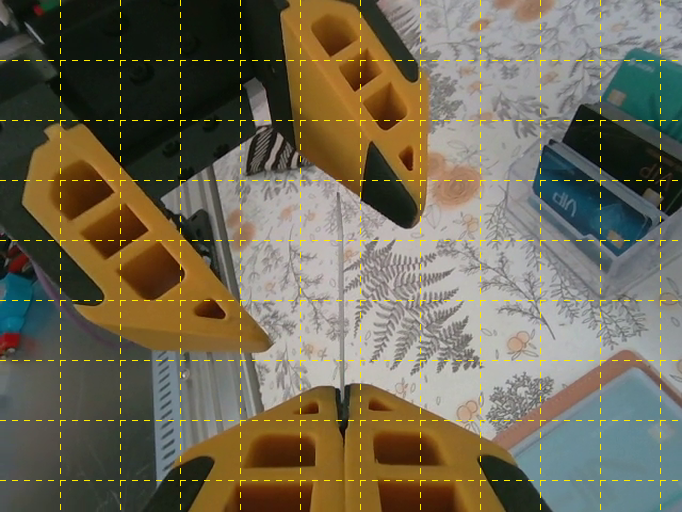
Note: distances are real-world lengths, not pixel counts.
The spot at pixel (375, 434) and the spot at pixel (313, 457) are 1.1 cm apart.
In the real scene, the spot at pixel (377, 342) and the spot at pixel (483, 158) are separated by 19.0 cm, point to point.
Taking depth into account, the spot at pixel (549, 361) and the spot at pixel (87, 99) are 28.6 cm apart.
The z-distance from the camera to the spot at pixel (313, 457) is 6.9 cm.
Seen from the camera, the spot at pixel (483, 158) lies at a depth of 38.0 cm.
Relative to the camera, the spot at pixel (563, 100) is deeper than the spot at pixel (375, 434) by 29.2 cm.
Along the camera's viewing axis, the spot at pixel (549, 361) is 27.6 cm out.
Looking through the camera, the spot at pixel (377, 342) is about 35.1 cm away.
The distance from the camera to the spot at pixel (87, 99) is 11.1 cm.
